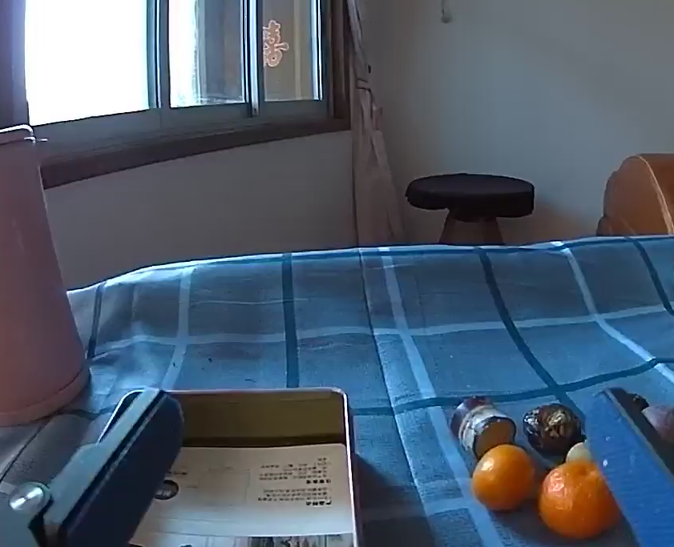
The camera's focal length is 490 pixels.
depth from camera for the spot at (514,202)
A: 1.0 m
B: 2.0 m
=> B
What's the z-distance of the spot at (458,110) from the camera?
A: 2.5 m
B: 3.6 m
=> A
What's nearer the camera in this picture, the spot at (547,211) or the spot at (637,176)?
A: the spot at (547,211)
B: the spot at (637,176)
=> B
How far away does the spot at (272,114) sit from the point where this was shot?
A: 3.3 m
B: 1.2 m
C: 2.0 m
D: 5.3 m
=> C
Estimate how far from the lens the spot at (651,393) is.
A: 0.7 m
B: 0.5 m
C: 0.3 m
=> C
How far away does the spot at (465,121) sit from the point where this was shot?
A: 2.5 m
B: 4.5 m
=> A
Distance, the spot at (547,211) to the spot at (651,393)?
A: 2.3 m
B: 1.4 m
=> A
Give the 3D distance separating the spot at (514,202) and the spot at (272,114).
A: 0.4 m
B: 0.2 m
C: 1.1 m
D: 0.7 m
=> C
